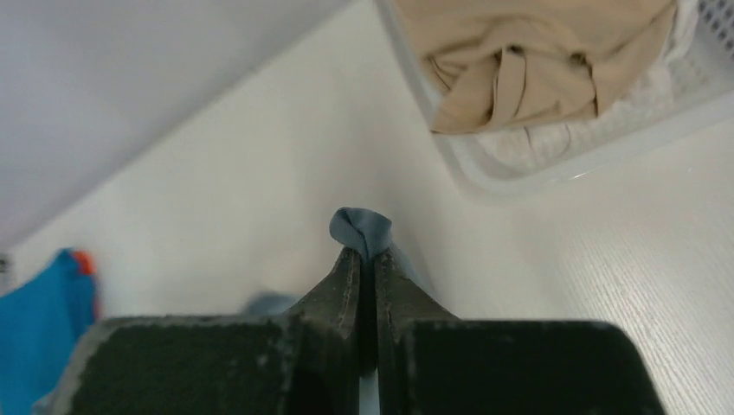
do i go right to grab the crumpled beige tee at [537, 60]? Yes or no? Yes.
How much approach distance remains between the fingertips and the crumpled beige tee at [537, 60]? 202 mm.
